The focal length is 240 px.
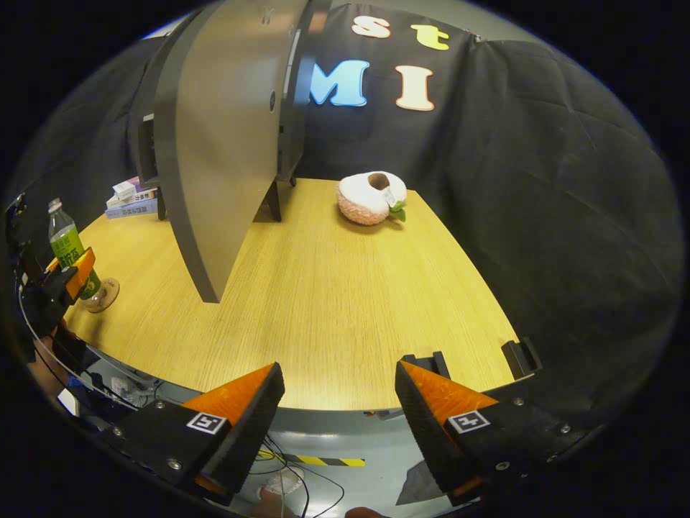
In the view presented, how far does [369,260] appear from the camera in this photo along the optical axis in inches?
15.92

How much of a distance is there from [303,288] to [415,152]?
0.709 m

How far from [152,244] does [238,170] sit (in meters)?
0.342

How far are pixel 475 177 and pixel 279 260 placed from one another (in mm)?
730

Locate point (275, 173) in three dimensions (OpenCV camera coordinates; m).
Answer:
(-0.127, -0.179, 0.382)

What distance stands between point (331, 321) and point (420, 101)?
34.50 inches

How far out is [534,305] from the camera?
50.4cm

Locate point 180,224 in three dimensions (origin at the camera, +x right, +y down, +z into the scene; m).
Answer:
(-0.106, -0.026, 0.119)

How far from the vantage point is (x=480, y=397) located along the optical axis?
0.080 m

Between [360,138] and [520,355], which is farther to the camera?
[360,138]

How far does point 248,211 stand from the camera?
0.246 meters

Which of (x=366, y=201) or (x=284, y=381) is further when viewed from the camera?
(x=366, y=201)

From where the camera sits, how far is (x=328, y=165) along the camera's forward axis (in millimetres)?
743

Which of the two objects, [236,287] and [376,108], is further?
[376,108]

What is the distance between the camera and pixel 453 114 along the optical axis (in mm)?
643

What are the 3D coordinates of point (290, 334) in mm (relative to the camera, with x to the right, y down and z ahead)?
(-69, 108, 270)

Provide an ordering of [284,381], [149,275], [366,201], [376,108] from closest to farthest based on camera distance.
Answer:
1. [284,381]
2. [149,275]
3. [366,201]
4. [376,108]

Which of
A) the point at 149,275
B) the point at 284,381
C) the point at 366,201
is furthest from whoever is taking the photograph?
the point at 366,201

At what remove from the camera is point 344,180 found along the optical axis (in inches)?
18.40

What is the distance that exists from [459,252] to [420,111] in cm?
62.2

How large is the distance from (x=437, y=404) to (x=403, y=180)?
834 mm

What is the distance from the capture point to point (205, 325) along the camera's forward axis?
9.95 inches

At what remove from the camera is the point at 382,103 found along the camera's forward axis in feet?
2.053
